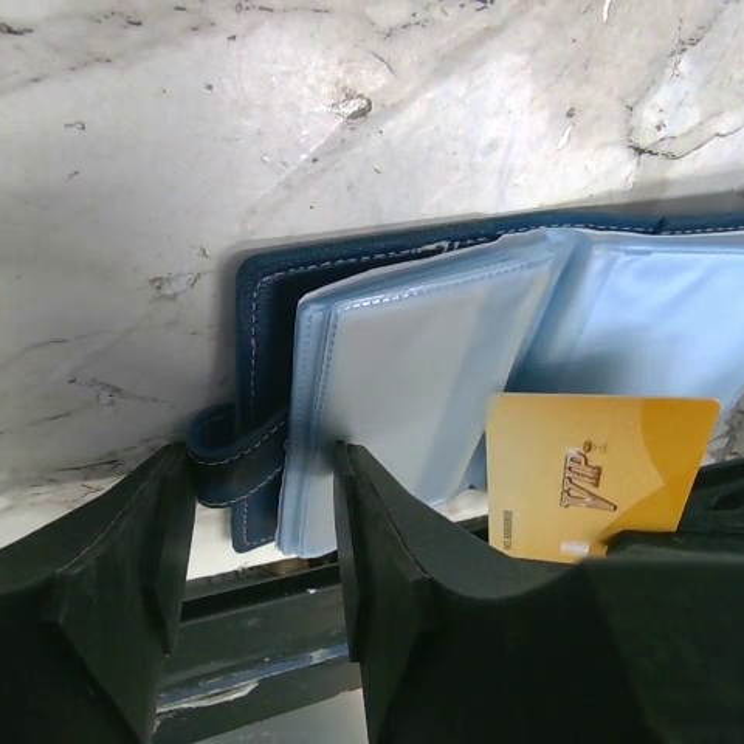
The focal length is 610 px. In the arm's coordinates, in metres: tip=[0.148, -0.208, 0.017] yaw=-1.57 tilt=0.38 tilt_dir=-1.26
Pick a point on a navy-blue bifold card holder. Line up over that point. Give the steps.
Navy-blue bifold card holder: at (239, 437)
Spot straight below the gripper: (262, 456)
Gap right in the image ≈ -0.005 m
Gap up in the image ≈ 0.009 m
Image right, in the arm's axes = (cos(yaw), sin(yaw)) = (cos(-1.57), sin(-1.57)) = (0.001, -1.000)
Image up, in the arm's axes = (-sin(yaw), cos(yaw)) = (1.000, 0.001)
Move = gap right × image right + gap up × image up = -0.005 × (0.001, -1.000) + 0.009 × (1.000, 0.001) = (0.009, 0.005) m
Target = tip + move = (0.148, -0.208) + (0.009, 0.005) = (0.157, -0.203) m
Distance to move = √(0.009² + 0.005²) = 0.010 m
Lined up before the move (within 0.02 m)? 0.010 < 0.02, so yes
